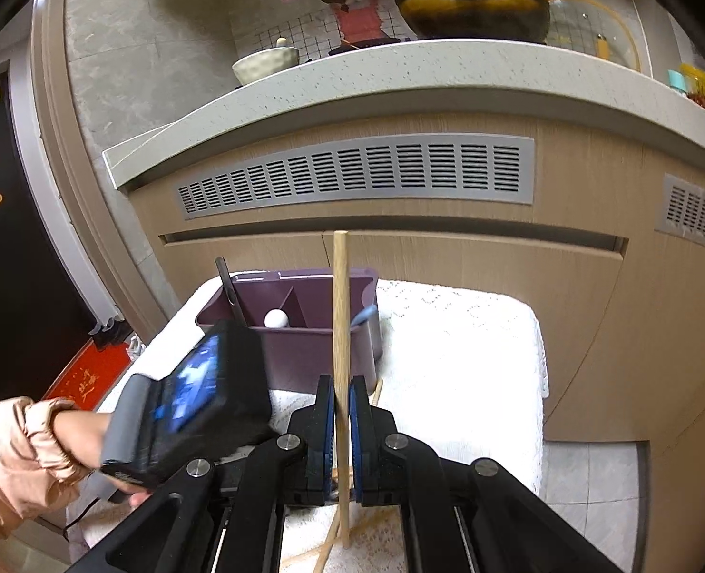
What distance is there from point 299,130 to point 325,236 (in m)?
0.162

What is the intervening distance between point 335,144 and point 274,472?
0.358m

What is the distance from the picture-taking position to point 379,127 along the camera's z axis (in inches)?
12.14

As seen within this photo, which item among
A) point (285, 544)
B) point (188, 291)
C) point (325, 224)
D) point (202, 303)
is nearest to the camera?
point (285, 544)

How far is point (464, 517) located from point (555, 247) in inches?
14.17

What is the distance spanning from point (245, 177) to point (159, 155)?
0.192m

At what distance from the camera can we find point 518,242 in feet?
1.078

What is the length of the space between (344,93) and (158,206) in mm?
485

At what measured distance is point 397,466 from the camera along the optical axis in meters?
0.069

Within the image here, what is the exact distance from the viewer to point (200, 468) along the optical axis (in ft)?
0.192

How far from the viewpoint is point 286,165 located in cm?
37.9

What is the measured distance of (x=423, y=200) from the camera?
34.4 centimetres

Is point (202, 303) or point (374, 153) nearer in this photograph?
point (374, 153)

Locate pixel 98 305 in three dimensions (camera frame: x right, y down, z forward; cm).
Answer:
(-156.9, 8.4, 130.7)

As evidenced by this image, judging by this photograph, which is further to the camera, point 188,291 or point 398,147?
point 188,291

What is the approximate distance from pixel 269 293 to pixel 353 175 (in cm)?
18.0

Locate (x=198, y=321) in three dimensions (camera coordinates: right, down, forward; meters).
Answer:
(-0.167, 0.035, 0.287)

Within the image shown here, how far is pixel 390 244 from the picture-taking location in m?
0.402

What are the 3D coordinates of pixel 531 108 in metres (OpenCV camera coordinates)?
(0.192, -0.194, 0.228)

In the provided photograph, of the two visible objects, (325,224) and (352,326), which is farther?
(325,224)

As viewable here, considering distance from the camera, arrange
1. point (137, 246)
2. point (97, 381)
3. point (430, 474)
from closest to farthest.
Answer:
point (430, 474) < point (137, 246) < point (97, 381)

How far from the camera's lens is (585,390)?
1.330 feet

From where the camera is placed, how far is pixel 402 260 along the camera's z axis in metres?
0.410
